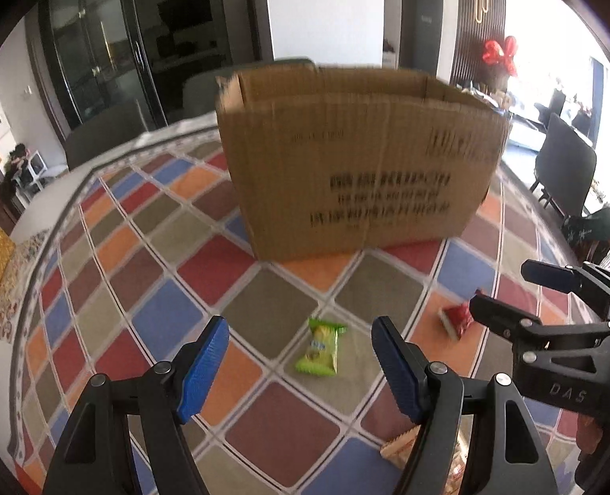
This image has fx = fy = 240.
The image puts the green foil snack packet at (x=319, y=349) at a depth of 7 inches.
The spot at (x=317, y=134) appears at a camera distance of 5 inches.
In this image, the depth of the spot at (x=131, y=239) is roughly 10 inches.
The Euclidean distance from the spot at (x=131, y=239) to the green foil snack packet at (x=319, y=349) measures 11 inches.
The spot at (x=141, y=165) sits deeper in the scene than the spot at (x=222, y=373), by 9 inches.
